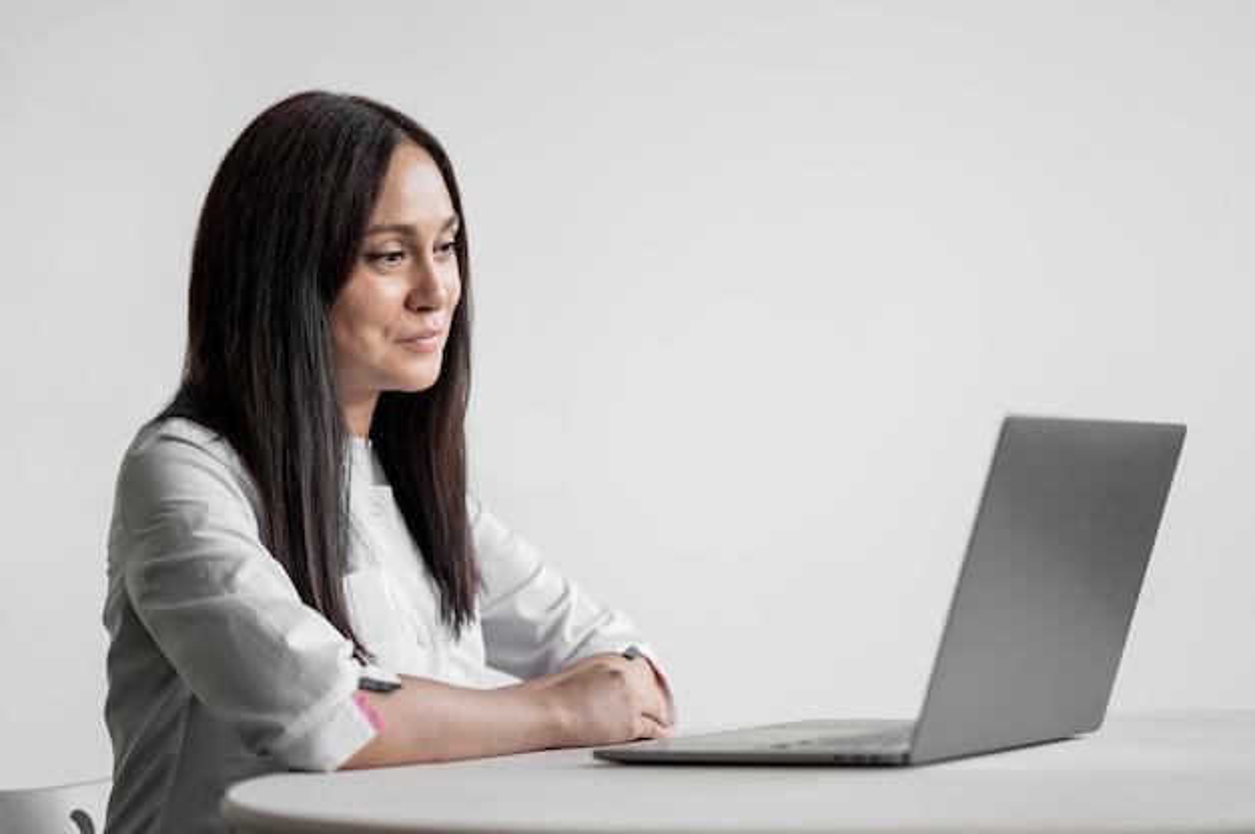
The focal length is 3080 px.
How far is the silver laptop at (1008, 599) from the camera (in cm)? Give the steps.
Edge pixels: (598, 758), (1186, 429)
Real size ≈ 39.4 cm
Apparent size = √((1186 − 598)² + (758 − 429)²) = 674 px
Distance = focal length × real size ÷ apparent size = 3080 × 39.4 ÷ 674 = 180.0 cm
